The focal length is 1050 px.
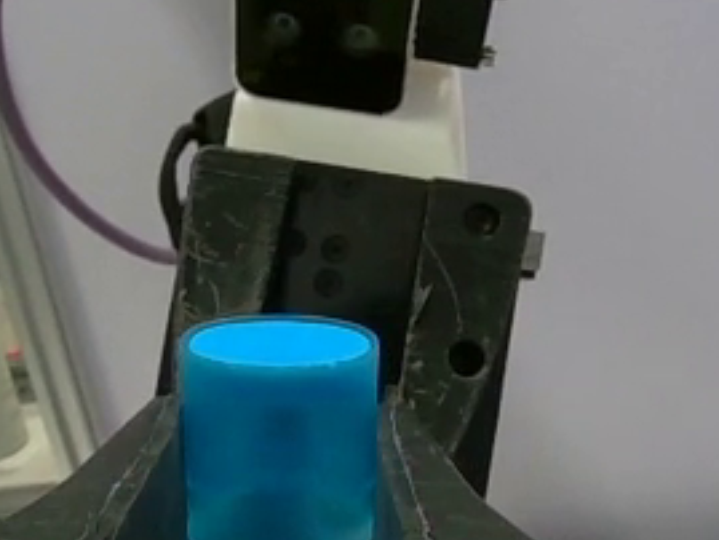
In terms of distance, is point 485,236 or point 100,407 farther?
point 100,407

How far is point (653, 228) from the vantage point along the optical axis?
0.71 meters

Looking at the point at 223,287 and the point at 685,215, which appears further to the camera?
the point at 685,215

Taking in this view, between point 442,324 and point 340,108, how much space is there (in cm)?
6.6

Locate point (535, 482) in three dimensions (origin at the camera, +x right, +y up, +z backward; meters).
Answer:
(0.130, -0.157, -0.779)

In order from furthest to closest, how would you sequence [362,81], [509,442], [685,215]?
[509,442] → [685,215] → [362,81]

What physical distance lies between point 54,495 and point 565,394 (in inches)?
26.63

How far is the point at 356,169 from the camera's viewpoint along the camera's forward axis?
0.23m

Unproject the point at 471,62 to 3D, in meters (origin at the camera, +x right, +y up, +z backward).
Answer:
(0.027, 0.049, -0.253)

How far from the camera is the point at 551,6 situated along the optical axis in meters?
0.67

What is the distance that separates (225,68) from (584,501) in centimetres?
40.6

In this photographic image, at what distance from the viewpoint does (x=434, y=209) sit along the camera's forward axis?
224mm

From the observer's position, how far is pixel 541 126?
69.1cm

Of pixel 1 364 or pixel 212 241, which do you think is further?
pixel 1 364

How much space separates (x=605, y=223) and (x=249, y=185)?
1.693 feet

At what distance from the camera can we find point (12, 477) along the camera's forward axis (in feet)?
3.51

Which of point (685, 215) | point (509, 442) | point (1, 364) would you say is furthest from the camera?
point (1, 364)

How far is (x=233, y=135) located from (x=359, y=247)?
0.05m

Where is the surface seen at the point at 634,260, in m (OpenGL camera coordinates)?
(0.185, 0.006, -0.715)

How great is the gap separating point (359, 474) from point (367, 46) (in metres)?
0.13

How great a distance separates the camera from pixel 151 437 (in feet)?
0.41

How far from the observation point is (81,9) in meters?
0.70

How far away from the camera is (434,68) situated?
25.7 centimetres
